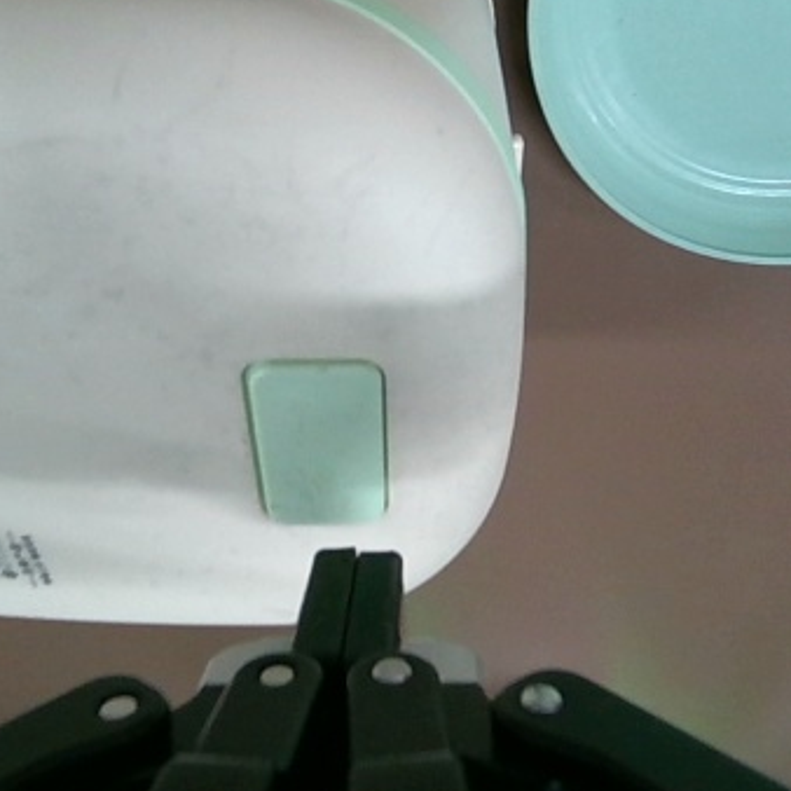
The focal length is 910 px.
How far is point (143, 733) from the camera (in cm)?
10.1
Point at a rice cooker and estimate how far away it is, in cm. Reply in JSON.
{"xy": [87, 218], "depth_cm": 14.6}
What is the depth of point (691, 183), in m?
0.332
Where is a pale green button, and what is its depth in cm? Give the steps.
Pixel: (317, 438)
Endpoints: (251, 443), (387, 443)
Size in the image = 387 - 251 = 136 px
Real size ≈ 2.6 cm
Depth = focal length × real size / size in the image = 910 × 2.6 / 136 = 17.4 cm
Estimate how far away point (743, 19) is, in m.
0.303
